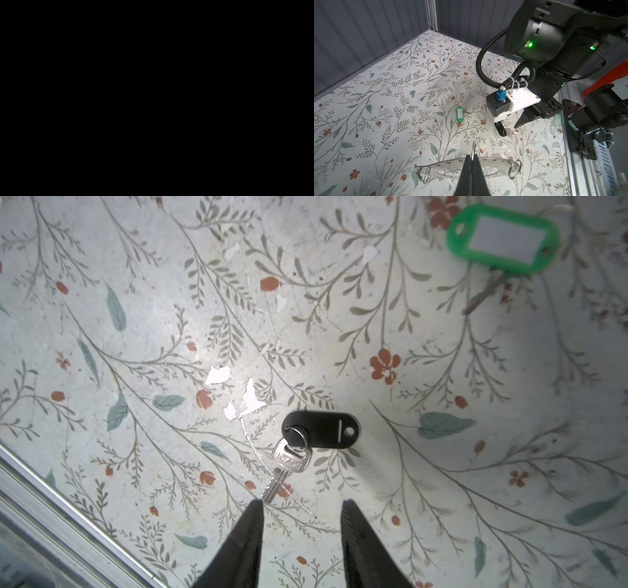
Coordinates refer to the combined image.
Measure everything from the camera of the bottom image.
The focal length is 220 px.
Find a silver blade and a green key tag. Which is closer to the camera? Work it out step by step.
Silver blade: at (274, 486), depth ≈ 15.7 cm
Green key tag: at (503, 238), depth ≈ 10.5 cm
Compare the depths: 10.5 < 15.7
Answer: green key tag
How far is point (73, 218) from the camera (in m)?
0.126
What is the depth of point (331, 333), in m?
0.128
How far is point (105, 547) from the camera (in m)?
0.190
